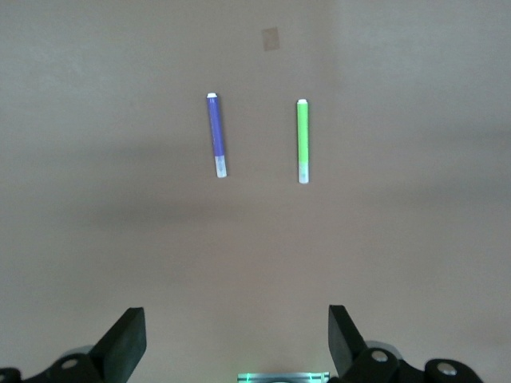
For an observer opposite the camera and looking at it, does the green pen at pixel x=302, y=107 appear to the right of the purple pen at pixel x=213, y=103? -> No
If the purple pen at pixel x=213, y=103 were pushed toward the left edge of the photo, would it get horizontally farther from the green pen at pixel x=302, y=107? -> Yes
